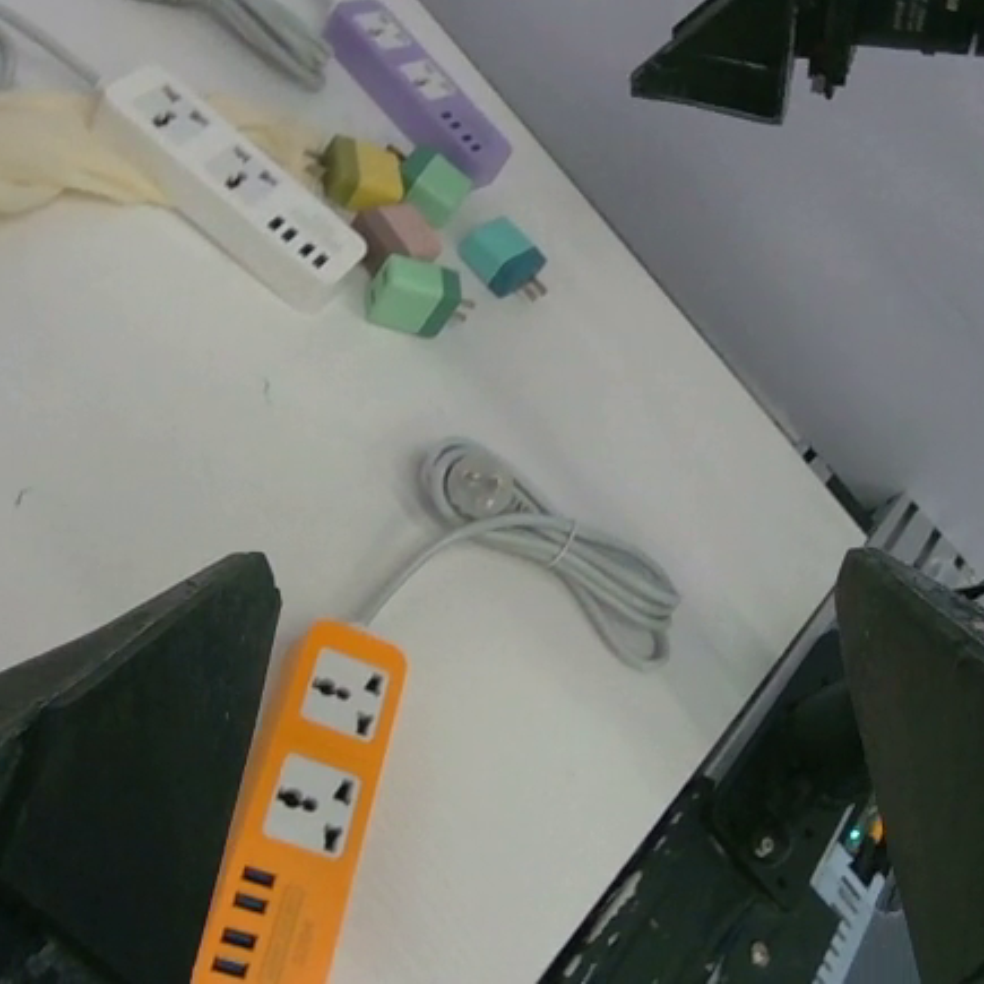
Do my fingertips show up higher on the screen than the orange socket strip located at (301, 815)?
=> Yes.
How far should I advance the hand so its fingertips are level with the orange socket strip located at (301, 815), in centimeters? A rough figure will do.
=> About 5 cm.
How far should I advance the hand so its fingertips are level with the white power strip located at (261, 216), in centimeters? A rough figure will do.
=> About 36 cm.
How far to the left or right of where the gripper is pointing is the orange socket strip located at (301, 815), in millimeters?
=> Left: 102 mm.
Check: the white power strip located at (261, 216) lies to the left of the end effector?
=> Yes.
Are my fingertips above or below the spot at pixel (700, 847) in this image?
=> Above.
